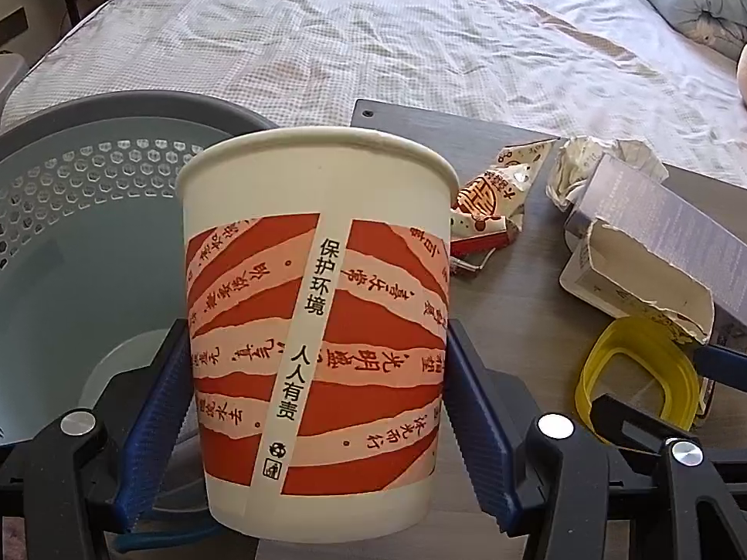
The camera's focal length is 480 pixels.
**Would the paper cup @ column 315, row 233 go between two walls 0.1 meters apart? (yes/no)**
Yes

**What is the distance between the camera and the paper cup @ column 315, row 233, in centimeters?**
8.7 centimeters.

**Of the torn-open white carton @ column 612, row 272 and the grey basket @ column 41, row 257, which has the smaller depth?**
The torn-open white carton is the nearer one.

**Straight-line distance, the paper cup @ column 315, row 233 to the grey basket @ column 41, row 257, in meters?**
They're about 0.329 meters apart.

